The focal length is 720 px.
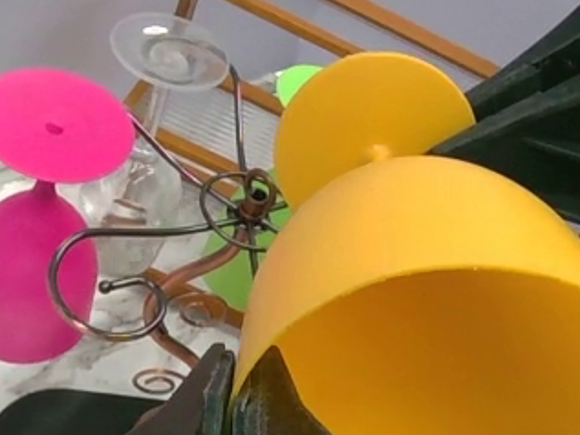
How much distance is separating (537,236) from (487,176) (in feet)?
0.102

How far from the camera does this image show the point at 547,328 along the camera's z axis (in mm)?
167

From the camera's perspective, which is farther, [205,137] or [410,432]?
[205,137]

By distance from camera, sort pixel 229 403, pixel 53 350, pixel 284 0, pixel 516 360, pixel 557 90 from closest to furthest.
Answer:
1. pixel 229 403
2. pixel 516 360
3. pixel 557 90
4. pixel 53 350
5. pixel 284 0

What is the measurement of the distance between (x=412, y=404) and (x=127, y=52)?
29.4cm

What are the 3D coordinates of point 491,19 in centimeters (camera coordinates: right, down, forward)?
(24.5, -24.0, 89.5)

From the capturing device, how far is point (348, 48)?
59.9 centimetres

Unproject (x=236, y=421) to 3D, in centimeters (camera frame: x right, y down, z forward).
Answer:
(-0.8, 2.9, 10.1)

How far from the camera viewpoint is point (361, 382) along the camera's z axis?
0.591ft

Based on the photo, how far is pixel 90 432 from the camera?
1.896 ft

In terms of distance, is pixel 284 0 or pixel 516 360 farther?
pixel 284 0

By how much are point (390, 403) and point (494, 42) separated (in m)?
0.799

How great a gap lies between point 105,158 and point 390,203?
23.3cm

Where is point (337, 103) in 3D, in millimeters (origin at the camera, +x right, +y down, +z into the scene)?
(17, -40, 257)

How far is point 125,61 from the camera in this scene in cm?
40.1

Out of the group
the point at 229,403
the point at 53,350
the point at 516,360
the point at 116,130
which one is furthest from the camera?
the point at 53,350

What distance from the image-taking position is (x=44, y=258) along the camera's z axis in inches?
15.16

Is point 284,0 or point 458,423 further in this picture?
point 284,0

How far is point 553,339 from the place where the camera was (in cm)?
16.5

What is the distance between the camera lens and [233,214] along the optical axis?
383mm

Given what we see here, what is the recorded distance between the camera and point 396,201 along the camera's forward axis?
0.455 ft

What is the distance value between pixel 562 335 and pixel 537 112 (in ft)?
0.343
